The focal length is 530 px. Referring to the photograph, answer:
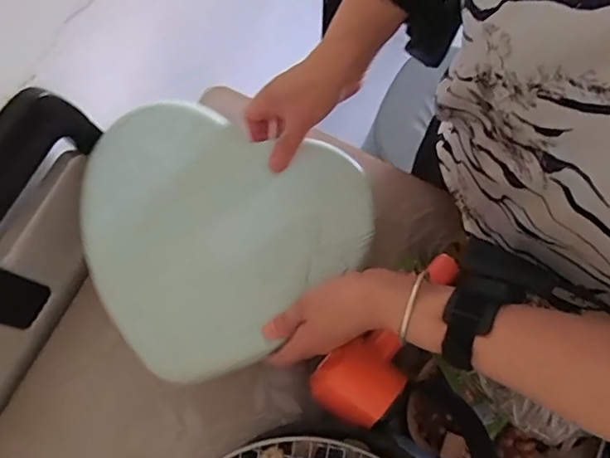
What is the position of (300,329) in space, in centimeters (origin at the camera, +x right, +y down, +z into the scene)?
(-0.4, 8.6, 45.5)

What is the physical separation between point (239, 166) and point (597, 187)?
1.096 feet

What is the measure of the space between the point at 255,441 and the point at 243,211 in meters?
0.205

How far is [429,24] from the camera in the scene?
45.9 cm

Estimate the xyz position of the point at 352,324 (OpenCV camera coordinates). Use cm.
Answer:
(3.8, 7.7, 43.1)

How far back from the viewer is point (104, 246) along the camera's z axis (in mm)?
471

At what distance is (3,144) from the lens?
46.0 centimetres

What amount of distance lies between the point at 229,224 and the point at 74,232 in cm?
19.1

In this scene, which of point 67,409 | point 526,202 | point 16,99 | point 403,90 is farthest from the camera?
point 403,90

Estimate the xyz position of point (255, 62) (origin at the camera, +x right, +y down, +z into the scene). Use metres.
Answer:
(-0.100, -0.336, 1.079)

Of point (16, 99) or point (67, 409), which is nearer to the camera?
point (16, 99)

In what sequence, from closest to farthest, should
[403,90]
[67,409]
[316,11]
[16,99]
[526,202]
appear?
1. [526,202]
2. [16,99]
3. [67,409]
4. [403,90]
5. [316,11]

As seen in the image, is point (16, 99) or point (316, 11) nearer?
point (16, 99)

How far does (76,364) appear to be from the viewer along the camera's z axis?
22.55 inches

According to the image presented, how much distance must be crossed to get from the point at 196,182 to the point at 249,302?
12.8 centimetres

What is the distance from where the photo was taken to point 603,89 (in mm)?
237

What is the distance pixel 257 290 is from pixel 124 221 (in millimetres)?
135

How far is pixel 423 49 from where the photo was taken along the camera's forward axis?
1.531 ft

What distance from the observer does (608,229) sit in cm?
27.3

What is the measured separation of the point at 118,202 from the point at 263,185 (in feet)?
0.448

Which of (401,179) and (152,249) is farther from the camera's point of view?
(401,179)

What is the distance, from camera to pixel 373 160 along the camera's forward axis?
63.8 centimetres

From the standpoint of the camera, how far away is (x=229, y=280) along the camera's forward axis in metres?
0.487
